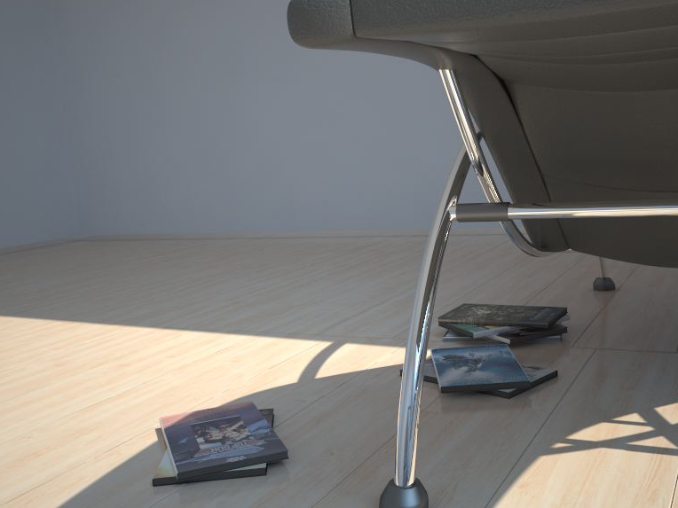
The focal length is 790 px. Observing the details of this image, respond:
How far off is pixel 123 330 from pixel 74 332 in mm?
166

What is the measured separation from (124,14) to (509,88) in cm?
471

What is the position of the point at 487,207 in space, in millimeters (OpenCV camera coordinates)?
(244, -76, 1281)

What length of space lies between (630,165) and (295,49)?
377cm

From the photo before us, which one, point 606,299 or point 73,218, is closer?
point 606,299

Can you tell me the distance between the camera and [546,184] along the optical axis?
58.9 inches

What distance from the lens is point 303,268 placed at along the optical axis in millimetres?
3699

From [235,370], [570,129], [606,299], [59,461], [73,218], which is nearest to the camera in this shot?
[570,129]

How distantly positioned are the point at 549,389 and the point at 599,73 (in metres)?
0.83

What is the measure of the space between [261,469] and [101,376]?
0.87 m

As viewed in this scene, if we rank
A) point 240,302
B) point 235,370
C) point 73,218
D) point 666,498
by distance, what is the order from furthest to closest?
point 73,218 → point 240,302 → point 235,370 → point 666,498

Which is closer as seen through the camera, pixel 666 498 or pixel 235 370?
pixel 666 498

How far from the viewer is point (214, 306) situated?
115 inches

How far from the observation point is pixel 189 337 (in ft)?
8.01

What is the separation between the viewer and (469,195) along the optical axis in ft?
14.6

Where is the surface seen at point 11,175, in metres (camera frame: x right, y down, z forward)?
(-2.23, -0.53, 5.45)

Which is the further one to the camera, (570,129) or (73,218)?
(73,218)

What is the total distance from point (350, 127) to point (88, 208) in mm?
2258

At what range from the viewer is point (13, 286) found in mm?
3814

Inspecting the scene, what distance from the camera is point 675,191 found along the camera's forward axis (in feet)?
4.46

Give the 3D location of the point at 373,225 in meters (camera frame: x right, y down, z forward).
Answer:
(0.21, -0.17, 4.77)

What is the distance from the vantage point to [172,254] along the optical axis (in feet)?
15.1

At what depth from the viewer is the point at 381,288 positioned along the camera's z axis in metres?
3.01
